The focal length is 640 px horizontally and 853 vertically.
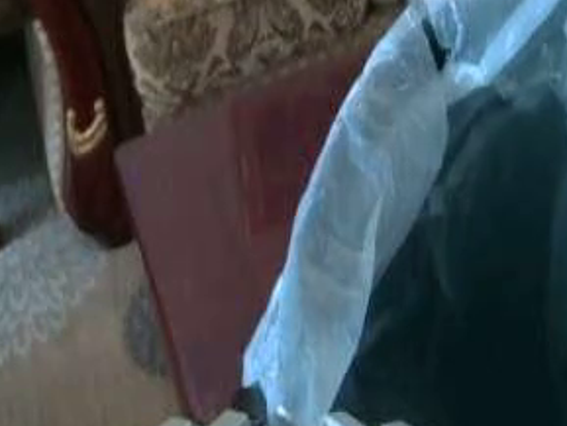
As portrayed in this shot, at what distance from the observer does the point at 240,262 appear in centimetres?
74.8

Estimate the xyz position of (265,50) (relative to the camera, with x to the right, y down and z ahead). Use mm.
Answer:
(-39, -255, 1322)

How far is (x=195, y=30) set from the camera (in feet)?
4.095

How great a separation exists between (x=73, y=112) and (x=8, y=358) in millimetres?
415

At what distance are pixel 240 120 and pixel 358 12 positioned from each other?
574 millimetres

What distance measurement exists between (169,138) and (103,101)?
458mm

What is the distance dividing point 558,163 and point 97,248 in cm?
129.1

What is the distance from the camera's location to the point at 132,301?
1.381 metres

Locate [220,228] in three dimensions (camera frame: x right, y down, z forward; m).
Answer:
(-0.078, 0.013, 0.780)

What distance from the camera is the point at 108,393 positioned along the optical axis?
4.155 feet

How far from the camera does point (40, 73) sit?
127.8 centimetres

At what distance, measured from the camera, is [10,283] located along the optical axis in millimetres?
1421

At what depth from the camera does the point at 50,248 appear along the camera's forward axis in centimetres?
146.6

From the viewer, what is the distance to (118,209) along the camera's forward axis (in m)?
1.383

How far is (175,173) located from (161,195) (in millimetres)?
34

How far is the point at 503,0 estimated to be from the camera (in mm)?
266

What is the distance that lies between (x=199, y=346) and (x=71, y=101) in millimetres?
721

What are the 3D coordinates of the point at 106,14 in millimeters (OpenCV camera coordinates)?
(-347, -292, 1225)
